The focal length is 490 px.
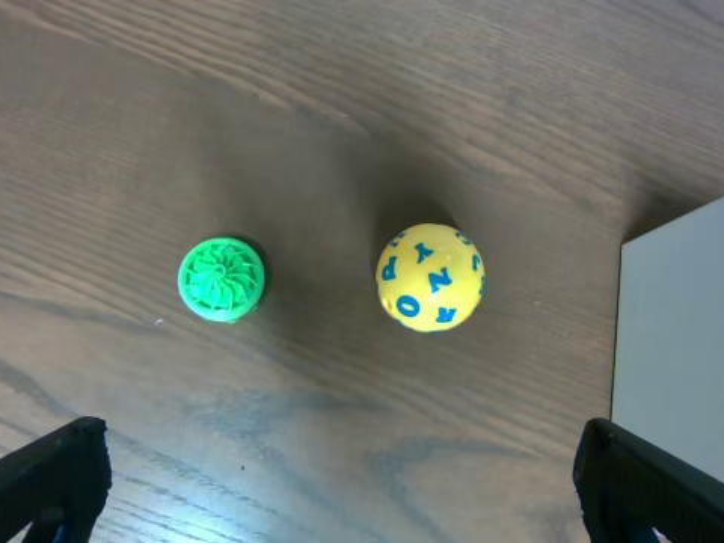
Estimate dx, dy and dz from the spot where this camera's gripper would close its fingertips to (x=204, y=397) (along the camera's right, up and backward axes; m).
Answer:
(-0.091, -0.044, -0.203)

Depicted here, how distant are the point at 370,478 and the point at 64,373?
0.198 metres

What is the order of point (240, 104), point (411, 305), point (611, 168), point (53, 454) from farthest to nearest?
point (611, 168) > point (240, 104) > point (411, 305) > point (53, 454)

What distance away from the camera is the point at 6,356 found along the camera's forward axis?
0.935 feet

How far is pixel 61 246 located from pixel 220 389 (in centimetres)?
14.1

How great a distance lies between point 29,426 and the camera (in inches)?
10.93

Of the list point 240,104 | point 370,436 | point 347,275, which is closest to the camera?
point 370,436

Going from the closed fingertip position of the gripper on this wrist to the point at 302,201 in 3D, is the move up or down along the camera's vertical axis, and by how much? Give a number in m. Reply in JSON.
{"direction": "up", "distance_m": 0.083}

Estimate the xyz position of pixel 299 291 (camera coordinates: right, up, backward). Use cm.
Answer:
(-4.2, -1.3, -32.3)

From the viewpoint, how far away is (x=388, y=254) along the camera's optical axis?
0.953 feet

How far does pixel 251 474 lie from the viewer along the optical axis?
291 millimetres

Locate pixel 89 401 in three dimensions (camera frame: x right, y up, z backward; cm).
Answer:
(-16.5, -7.9, -28.6)

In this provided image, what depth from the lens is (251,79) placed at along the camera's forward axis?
1.178 feet

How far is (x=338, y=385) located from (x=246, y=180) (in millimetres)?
153

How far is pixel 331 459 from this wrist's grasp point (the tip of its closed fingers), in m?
0.221

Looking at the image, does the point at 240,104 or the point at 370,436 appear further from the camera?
the point at 240,104

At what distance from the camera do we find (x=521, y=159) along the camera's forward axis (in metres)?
0.375

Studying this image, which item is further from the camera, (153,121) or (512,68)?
(512,68)

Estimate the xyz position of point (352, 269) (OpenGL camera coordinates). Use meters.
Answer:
(-0.007, 0.002, -0.333)

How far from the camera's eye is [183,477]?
28.4 centimetres

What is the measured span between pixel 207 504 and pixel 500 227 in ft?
0.870

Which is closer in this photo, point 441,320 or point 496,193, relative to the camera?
point 441,320

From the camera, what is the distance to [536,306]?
34.6 cm

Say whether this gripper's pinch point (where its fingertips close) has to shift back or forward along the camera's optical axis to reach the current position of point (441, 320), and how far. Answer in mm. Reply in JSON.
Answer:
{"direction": "forward", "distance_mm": 187}

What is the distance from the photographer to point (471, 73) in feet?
1.276

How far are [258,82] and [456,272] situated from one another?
20.9 cm

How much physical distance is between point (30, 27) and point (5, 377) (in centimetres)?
25.3
